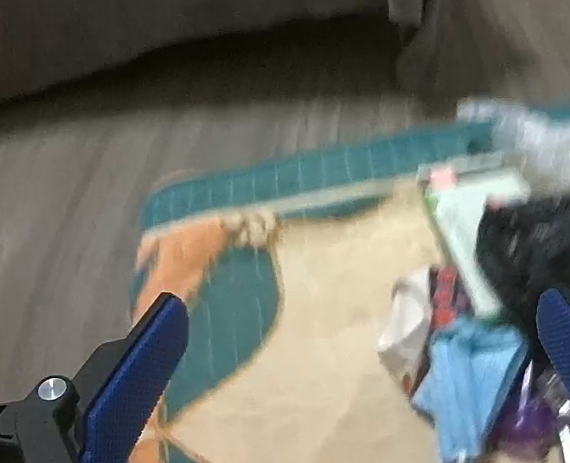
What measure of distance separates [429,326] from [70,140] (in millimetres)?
893

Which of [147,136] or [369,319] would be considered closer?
[369,319]

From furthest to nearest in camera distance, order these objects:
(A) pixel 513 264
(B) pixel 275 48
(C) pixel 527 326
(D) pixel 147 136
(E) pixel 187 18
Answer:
(B) pixel 275 48, (D) pixel 147 136, (E) pixel 187 18, (A) pixel 513 264, (C) pixel 527 326

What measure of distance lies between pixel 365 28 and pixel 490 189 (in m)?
0.733

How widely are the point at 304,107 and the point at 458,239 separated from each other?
0.561 m

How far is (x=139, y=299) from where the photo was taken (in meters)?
0.326

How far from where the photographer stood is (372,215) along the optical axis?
1.048 ft

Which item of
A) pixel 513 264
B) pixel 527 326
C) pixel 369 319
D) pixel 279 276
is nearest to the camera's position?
pixel 527 326

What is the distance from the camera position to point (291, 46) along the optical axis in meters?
0.888

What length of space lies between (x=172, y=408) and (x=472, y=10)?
0.994m

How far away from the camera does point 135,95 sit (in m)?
0.916

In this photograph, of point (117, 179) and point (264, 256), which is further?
point (117, 179)

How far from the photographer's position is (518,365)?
0.664ft

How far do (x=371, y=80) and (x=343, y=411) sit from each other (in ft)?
2.174

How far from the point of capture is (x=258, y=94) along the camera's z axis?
32.03 inches

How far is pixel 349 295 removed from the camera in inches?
11.58

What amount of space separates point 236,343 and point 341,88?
0.607m

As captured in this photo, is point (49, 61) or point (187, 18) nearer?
point (187, 18)

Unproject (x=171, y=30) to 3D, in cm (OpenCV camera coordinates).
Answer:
(-23.2, -37.4, 75.8)

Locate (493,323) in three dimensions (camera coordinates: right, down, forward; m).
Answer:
(0.113, 0.054, 0.219)

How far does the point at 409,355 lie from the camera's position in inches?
9.29

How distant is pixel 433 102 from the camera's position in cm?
70.2

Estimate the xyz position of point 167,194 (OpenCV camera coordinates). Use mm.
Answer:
(-106, -30, 379)
